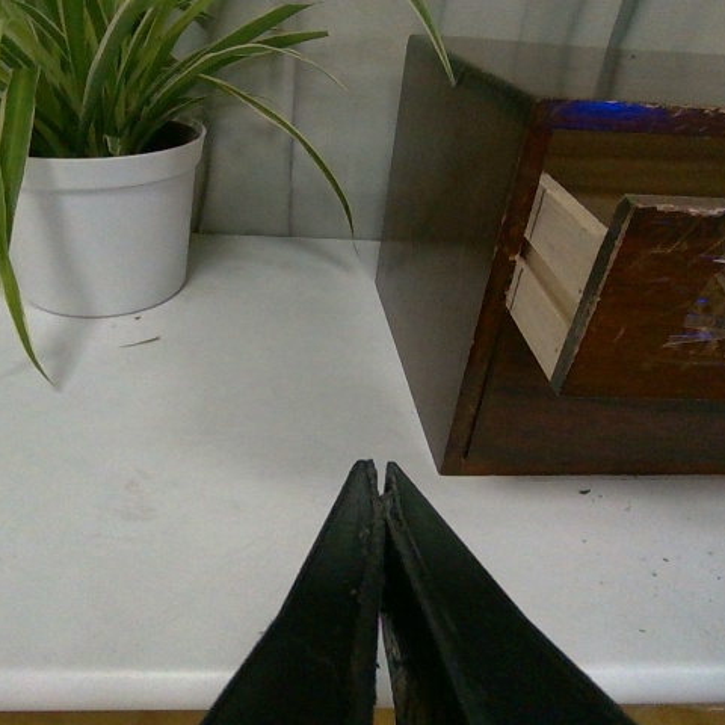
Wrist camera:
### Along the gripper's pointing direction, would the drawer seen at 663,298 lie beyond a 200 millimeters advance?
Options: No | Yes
No

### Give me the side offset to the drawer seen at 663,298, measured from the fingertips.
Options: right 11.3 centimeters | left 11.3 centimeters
right 11.3 centimeters

